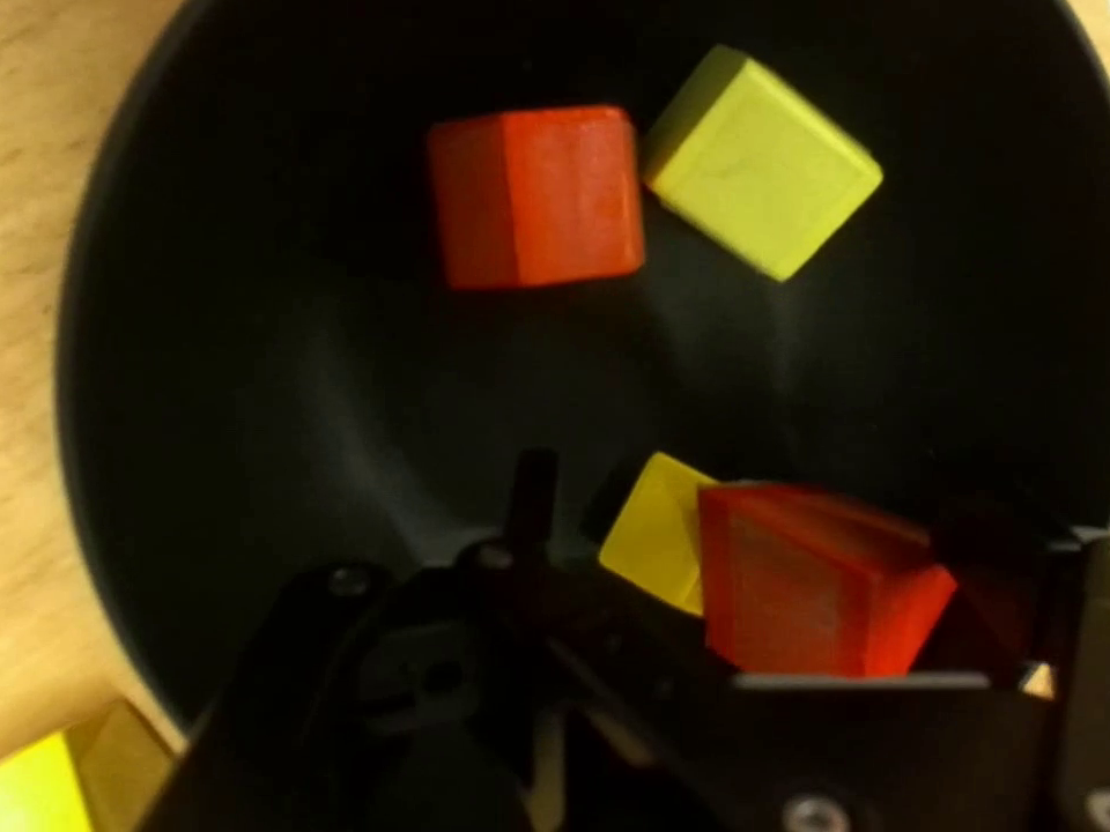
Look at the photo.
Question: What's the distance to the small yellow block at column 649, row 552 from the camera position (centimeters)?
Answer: 18.8

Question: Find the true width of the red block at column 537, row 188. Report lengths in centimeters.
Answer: 3.6

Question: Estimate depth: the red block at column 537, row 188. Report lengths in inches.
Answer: 5.5

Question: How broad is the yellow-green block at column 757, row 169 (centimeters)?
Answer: 2.7

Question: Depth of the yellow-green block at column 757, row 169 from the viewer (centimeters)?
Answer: 14.9

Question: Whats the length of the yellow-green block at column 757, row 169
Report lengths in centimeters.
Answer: 3.9

